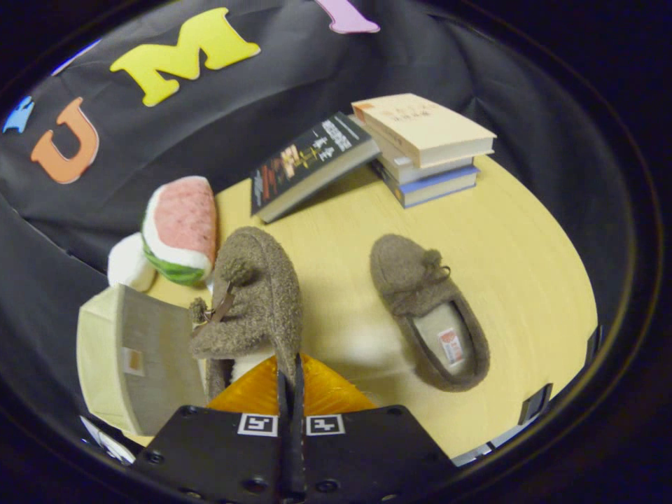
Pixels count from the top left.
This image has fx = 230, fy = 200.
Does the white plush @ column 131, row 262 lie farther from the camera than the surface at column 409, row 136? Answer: Yes
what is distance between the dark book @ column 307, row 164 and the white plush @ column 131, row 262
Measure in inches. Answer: 17.7 inches
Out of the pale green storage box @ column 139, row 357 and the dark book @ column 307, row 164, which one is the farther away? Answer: The dark book
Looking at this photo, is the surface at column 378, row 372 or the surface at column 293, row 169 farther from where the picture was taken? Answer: The surface at column 293, row 169
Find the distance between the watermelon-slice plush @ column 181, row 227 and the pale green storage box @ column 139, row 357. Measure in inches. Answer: 10.2 inches
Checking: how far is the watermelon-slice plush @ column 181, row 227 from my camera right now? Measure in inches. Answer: 12.8 inches
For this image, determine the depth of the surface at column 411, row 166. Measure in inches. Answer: 12.1 inches
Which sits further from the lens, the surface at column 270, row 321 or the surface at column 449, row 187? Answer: The surface at column 449, row 187
